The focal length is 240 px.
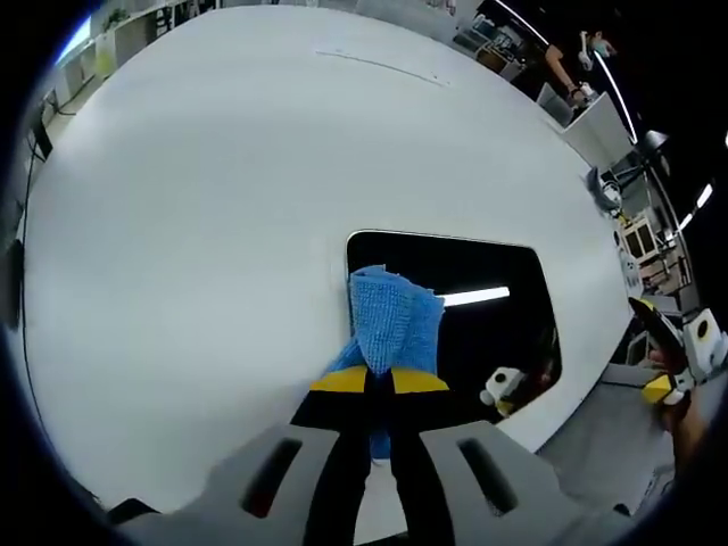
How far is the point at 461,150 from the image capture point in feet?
0.901

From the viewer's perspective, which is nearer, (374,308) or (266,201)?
(374,308)

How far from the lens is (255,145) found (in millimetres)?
172

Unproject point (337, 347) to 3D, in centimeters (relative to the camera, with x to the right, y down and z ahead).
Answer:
(-2.2, 4.7, 13.9)

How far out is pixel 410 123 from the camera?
259 mm

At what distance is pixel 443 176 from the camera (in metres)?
0.236

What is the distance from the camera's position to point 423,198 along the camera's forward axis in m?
0.213

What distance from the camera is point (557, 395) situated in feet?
0.630

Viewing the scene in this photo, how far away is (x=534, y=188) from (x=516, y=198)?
90 mm

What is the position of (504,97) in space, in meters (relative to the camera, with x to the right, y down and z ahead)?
(0.433, -0.568, 0.558)

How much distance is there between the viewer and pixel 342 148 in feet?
0.671

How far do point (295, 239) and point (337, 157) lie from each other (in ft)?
0.303

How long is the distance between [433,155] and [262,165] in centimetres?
18.3

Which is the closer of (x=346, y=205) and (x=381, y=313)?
(x=381, y=313)

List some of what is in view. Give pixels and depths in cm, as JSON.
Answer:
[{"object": "large white table", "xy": [205, 205], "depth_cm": 13.8}, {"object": "blue textured cleaning cloth", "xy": [390, 321], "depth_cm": 12.5}]

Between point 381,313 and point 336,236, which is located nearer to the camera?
point 381,313

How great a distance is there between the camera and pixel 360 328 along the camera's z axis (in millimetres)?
126

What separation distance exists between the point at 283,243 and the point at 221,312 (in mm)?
61
